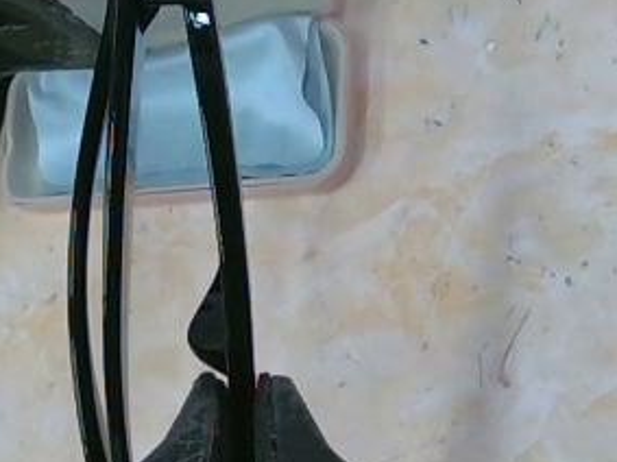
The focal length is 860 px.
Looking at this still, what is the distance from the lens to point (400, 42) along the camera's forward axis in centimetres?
34.1

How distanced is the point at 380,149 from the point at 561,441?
0.413 feet

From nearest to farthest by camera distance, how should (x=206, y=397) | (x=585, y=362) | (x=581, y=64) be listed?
(x=206, y=397)
(x=585, y=362)
(x=581, y=64)

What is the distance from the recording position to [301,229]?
33.6 cm

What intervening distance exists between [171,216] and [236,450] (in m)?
0.26

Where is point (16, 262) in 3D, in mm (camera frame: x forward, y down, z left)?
(382, 14, 132)

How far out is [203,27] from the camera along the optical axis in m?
0.12

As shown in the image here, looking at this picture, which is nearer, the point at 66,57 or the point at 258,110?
the point at 66,57

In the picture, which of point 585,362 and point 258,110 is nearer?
point 585,362

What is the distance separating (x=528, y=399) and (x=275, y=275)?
0.11 metres

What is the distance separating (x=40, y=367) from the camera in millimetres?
364

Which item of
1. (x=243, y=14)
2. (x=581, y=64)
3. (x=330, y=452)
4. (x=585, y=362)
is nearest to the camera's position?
(x=330, y=452)

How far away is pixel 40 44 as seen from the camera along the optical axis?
287mm

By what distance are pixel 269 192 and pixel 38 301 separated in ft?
0.39

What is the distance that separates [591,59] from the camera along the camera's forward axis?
1.024ft

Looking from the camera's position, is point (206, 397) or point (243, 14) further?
point (243, 14)

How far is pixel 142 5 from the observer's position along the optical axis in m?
0.12

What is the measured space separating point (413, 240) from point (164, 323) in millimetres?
107

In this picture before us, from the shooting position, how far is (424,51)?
1.103ft

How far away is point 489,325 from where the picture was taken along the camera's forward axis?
301mm

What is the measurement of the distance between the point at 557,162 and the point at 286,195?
103mm

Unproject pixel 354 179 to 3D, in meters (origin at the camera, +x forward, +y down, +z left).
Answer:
(0.333, -0.019, -0.017)

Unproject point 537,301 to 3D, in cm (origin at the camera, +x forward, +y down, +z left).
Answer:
(29.8, 2.5, -7.9)
